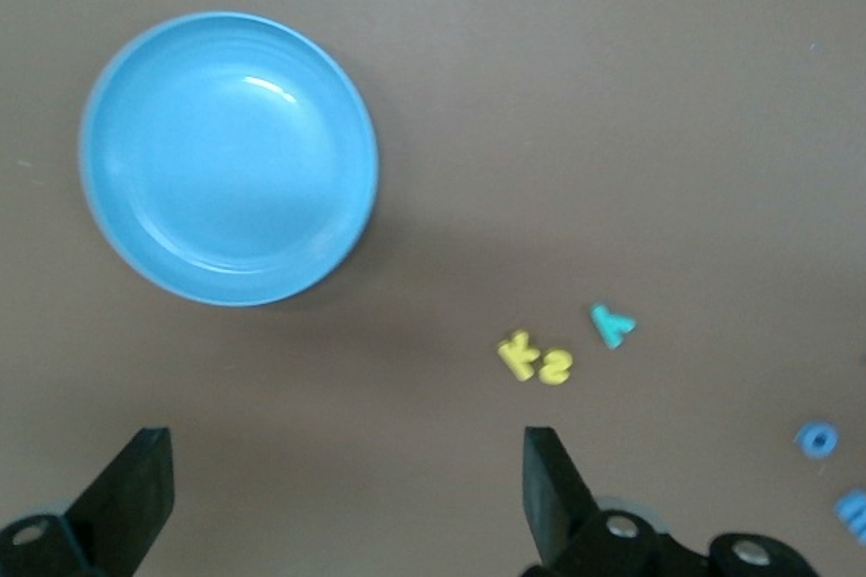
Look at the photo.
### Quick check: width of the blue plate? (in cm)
19.9 cm.

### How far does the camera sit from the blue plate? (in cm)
41.7 cm.

